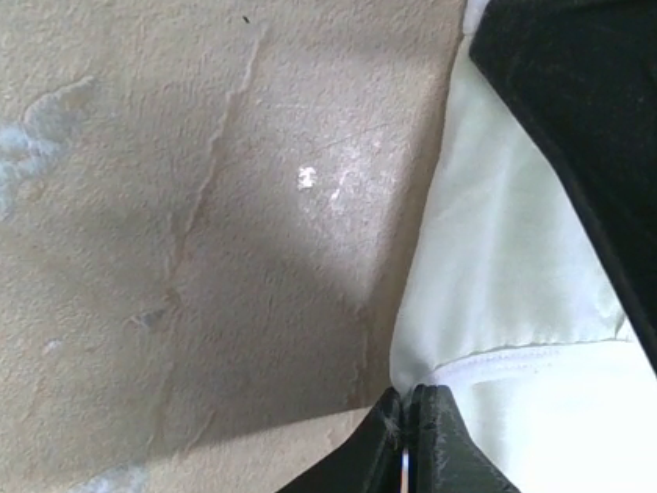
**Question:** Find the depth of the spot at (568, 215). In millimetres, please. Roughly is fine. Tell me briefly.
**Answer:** About 139mm.

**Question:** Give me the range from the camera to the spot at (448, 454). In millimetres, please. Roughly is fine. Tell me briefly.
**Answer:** The depth is 102mm.

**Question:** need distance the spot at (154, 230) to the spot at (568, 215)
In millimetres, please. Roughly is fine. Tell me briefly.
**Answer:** About 82mm, straight-line.

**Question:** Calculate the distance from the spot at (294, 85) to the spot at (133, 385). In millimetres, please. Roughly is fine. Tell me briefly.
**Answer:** Just about 62mm.

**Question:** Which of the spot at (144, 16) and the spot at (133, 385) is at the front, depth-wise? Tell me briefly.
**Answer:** The spot at (144, 16) is in front.

